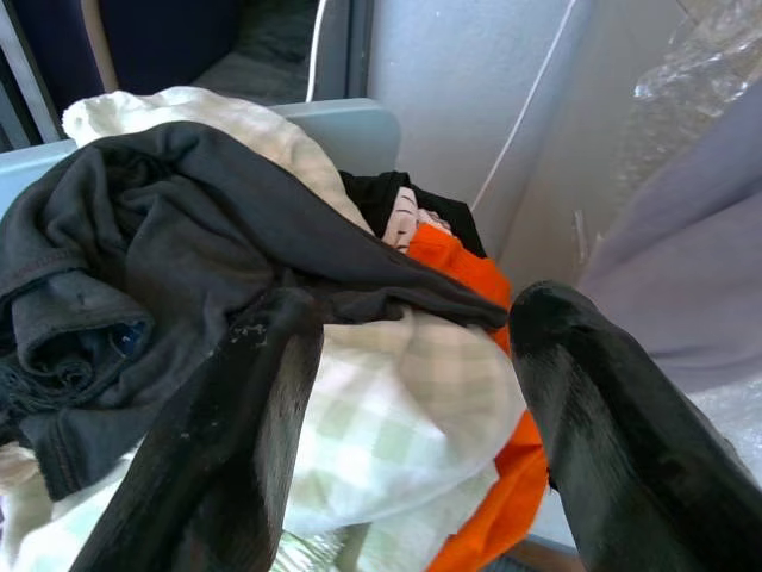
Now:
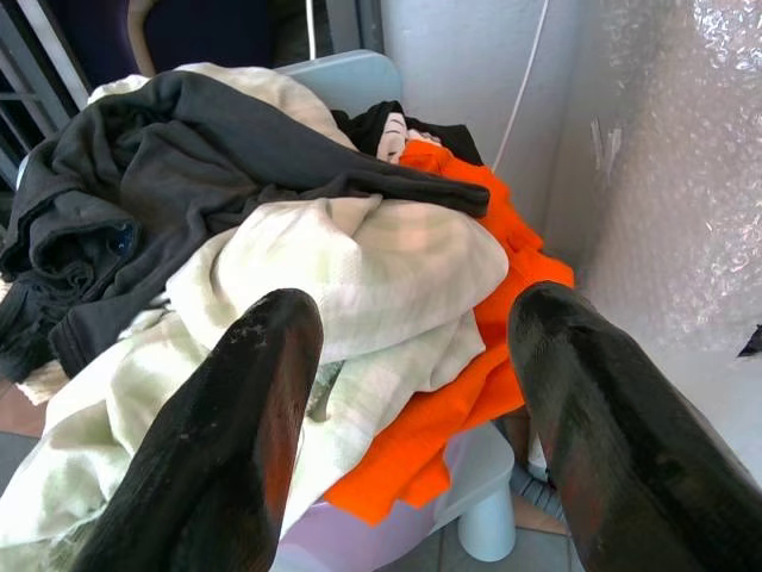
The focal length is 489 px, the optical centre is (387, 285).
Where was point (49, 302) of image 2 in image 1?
[29, 397]
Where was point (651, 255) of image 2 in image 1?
hidden
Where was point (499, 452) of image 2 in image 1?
hidden
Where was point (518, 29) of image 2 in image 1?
[501, 85]
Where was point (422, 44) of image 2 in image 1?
[406, 81]
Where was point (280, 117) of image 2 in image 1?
[306, 198]
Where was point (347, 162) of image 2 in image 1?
[373, 260]
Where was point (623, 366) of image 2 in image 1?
on the gripper
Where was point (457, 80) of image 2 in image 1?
[435, 121]
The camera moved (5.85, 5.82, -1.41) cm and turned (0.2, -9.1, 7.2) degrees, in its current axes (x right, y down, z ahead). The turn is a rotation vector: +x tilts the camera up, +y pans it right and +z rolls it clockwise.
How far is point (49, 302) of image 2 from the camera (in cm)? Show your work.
Same point in image 1: (29, 397)
Lens distortion: small
With the camera's turn undone = (29, 397) rotated by (-0.2, 9.1, -7.2) degrees = (151, 424)
Disparity in y = 424 - 302 = 122 px
Pixels from centre = 424 - 285 = 139 px
Depth = (focal length * move down - pixels from centre * move ahead) / disparity = (489 * 5.82 - 139 * (-1.41)) / 122 = (2845.98 - (-195.99)) / 122 = 3041.97 / 122 = 24.9 cm
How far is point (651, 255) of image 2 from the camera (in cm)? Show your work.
Same point in image 1: hidden, so can't triangulate
Estimated depth: about 37.6 cm
